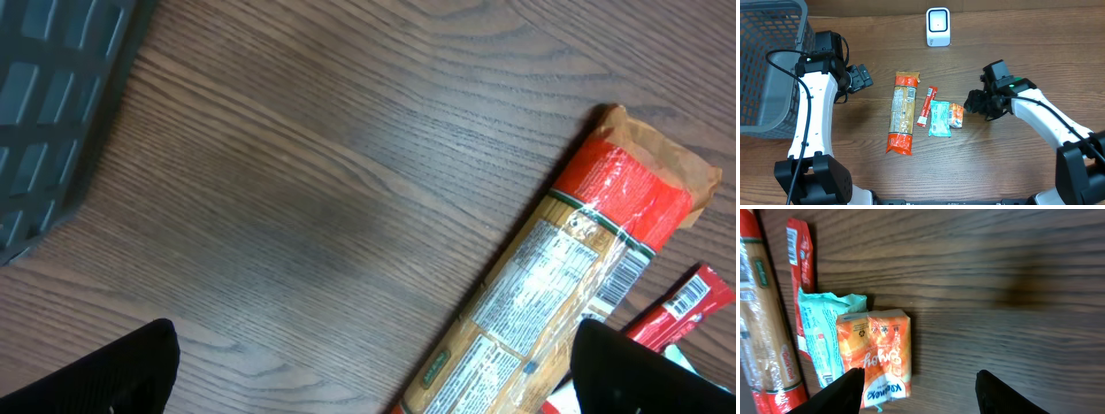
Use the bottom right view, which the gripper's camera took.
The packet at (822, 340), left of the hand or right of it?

Left

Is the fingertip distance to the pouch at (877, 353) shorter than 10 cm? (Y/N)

Y

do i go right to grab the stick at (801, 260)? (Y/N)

N

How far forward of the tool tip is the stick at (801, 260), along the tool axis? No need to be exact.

11 cm

